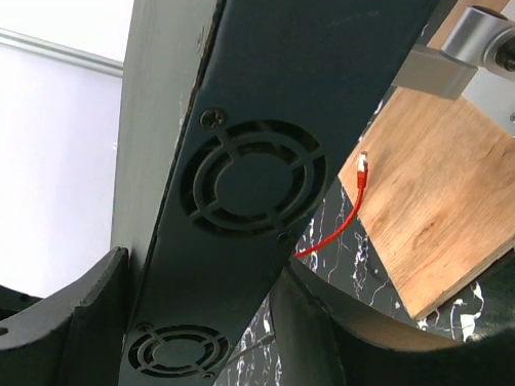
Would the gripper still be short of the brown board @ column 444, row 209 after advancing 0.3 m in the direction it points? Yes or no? no
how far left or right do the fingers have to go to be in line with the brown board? right 0.223 m
